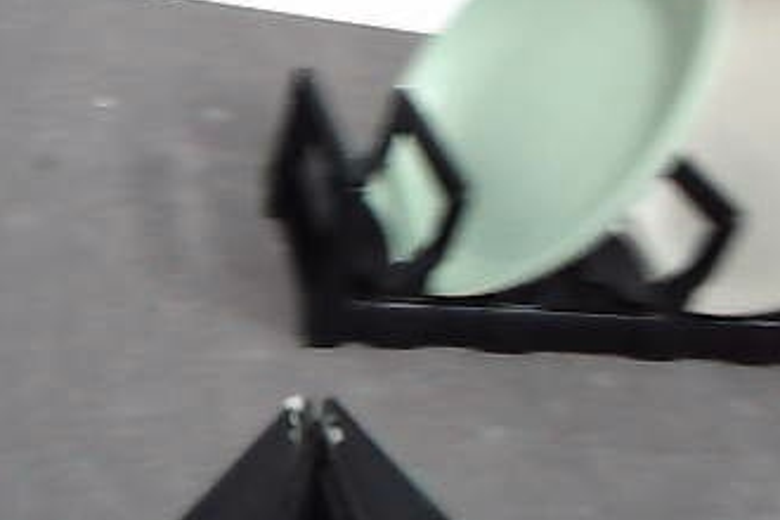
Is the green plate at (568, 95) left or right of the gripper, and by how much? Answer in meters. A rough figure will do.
0.12 m right
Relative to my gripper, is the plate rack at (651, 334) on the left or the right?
right
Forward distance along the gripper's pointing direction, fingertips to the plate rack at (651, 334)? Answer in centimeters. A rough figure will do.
33 cm
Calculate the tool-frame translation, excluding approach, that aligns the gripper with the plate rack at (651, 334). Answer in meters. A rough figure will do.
0.16 m right, then 0.15 m down
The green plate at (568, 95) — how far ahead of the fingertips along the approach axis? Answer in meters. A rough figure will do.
0.36 m
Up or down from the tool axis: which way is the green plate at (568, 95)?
down
